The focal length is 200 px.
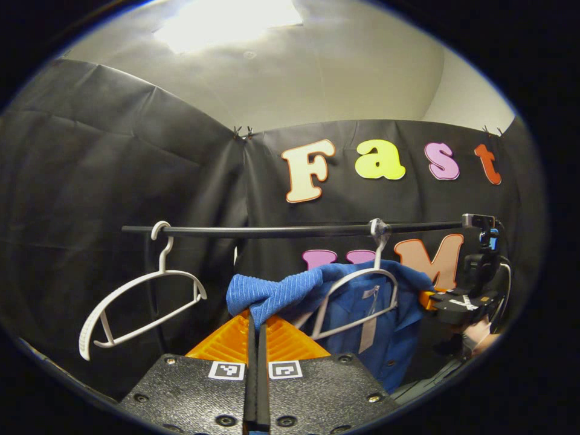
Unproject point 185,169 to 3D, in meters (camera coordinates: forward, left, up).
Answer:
(0.605, 0.369, 0.202)

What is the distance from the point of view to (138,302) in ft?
1.22

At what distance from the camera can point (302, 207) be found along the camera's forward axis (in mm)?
836

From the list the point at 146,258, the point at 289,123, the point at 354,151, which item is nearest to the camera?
the point at 146,258

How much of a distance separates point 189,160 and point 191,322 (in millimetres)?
687

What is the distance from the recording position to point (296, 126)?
96.9 cm

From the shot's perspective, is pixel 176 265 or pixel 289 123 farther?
pixel 289 123

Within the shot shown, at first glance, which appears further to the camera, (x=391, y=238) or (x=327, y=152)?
(x=327, y=152)

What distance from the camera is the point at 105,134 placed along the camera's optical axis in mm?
291

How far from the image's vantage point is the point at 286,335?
9.6cm

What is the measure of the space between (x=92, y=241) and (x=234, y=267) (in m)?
0.64

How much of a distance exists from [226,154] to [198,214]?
40.8 cm

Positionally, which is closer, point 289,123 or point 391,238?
point 391,238

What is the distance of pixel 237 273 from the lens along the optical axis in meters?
0.86

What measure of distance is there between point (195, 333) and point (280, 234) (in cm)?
62.8

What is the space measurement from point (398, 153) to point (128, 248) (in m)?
1.06

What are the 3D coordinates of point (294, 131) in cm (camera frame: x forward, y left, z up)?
(96.2, -4.1, 53.0)

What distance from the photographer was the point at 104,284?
10.69 inches

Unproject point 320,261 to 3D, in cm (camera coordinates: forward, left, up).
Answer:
(75.2, -12.6, -20.0)

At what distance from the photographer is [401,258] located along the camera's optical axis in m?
0.62

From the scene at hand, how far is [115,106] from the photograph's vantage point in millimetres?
300

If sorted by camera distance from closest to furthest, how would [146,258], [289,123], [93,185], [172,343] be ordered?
1. [146,258]
2. [93,185]
3. [172,343]
4. [289,123]

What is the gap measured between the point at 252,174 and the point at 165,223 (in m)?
0.79
